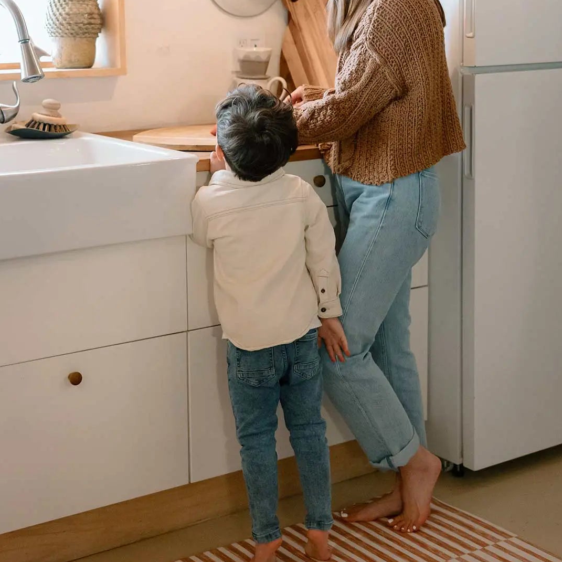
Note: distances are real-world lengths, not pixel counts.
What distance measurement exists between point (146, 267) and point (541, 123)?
1.09 metres

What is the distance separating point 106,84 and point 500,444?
1.40 m

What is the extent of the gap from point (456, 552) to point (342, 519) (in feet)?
0.95

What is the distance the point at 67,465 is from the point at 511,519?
108 cm

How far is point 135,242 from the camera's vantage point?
2103mm

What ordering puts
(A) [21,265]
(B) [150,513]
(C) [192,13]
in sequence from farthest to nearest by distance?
(C) [192,13]
(B) [150,513]
(A) [21,265]

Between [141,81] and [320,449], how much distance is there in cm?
114

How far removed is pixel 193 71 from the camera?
280 centimetres

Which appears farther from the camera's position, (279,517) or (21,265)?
(279,517)

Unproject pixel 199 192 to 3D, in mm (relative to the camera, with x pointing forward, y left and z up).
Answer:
(2106, 171, 186)

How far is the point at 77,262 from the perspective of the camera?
2035 mm

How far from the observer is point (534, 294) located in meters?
2.65

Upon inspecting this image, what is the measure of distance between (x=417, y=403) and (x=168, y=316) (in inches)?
27.5

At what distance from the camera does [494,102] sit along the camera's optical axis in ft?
8.03

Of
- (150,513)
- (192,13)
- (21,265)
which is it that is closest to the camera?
(21,265)

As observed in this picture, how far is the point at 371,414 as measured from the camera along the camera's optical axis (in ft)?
7.69

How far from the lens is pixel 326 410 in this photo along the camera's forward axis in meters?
2.56

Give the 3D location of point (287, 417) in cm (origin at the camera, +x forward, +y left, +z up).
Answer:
(222, -1, -30)

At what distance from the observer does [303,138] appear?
2215 millimetres

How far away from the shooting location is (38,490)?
6.85ft

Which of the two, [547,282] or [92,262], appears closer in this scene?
[92,262]

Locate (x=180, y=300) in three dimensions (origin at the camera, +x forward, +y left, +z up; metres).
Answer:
(2.21, 0.22, -0.04)

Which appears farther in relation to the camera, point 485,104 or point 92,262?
point 485,104
